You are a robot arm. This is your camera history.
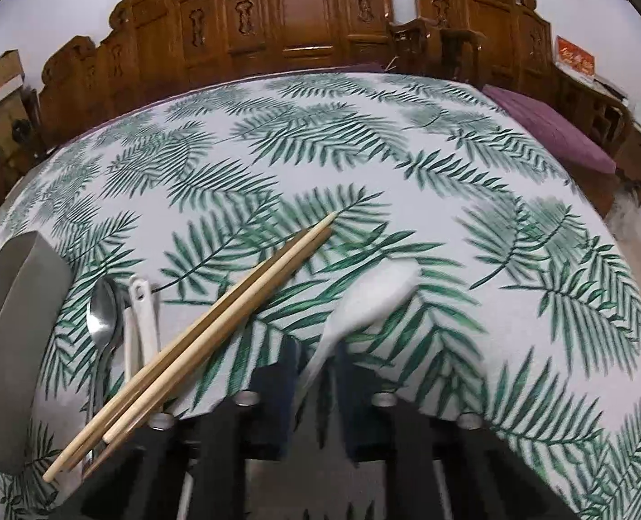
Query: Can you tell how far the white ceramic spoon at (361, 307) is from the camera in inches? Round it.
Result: 5in
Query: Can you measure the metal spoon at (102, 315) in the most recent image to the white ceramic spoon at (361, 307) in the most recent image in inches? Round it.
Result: 6in
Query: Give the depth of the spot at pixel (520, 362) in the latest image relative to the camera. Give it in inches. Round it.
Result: 5in
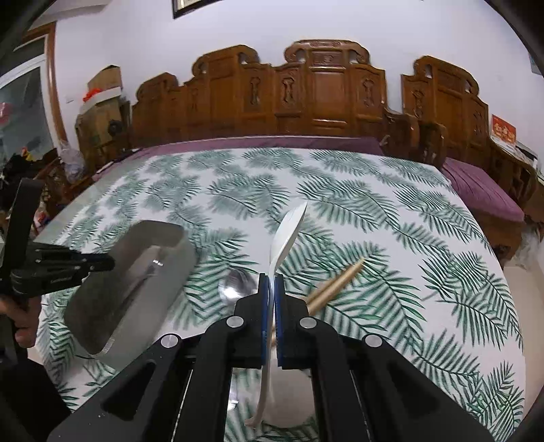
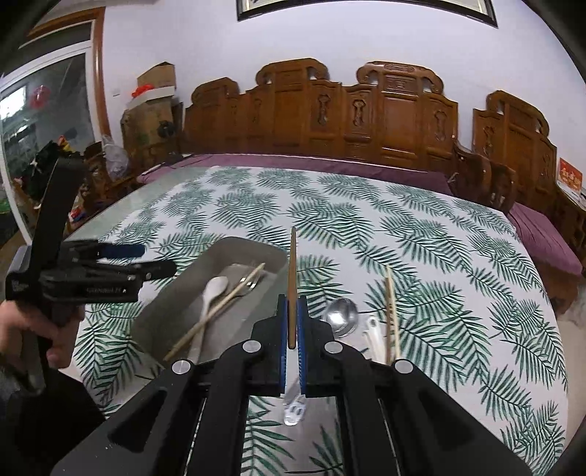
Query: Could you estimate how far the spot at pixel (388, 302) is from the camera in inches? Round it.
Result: 11in
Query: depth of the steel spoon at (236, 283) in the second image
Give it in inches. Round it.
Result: 9in
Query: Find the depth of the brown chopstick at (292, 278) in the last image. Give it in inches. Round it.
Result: 5in
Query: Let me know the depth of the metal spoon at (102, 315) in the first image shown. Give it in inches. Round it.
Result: 5in
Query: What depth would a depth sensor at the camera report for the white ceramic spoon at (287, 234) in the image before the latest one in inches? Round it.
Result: 5in
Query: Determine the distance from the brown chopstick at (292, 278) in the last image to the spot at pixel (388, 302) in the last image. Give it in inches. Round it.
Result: 8in
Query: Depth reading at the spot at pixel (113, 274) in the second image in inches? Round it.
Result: 10in
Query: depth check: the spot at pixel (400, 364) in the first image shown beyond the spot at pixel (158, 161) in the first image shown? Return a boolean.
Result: false
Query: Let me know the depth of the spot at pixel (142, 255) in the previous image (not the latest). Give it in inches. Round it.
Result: 12in
